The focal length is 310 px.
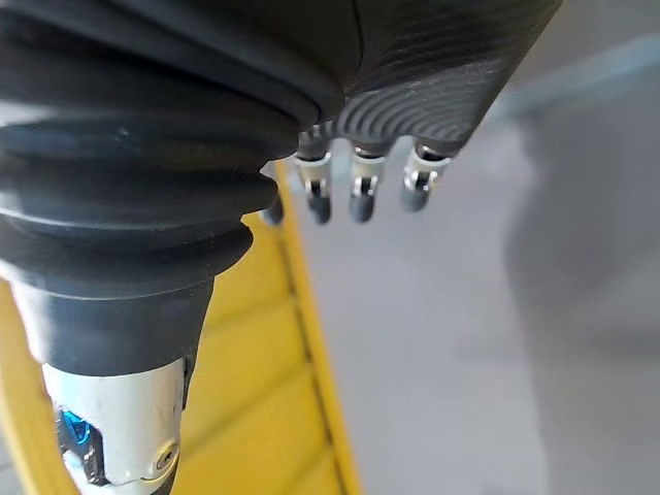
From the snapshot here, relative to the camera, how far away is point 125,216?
48 millimetres

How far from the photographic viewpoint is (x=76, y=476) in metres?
0.070

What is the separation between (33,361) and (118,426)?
10.4cm

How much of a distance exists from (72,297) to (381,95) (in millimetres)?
77

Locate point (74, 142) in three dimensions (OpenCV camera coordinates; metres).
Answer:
(-0.034, -0.016, 0.043)

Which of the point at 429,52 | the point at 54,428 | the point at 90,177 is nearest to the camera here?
the point at 90,177

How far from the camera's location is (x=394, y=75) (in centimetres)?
7.1

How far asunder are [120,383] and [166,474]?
0.036 metres

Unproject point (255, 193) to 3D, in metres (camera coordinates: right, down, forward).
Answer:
(-0.014, -0.014, 0.064)

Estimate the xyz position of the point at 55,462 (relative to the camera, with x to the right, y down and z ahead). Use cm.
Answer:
(-11.5, 8.6, 13.2)

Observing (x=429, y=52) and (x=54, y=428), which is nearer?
(x=429, y=52)

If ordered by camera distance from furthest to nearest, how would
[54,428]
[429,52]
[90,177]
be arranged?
[54,428] → [429,52] → [90,177]

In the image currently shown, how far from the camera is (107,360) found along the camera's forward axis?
2.40 inches

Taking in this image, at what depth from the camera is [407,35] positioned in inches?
2.35

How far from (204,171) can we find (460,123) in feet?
0.248

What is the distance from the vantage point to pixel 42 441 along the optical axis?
0.425ft

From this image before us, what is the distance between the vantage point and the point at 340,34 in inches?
2.13

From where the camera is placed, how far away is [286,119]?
0.208 ft

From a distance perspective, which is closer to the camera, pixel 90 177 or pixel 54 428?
pixel 90 177

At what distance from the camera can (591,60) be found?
0.206 meters

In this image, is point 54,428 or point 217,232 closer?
point 217,232

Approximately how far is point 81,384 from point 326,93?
76 millimetres

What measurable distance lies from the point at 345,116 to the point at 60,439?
10.4cm
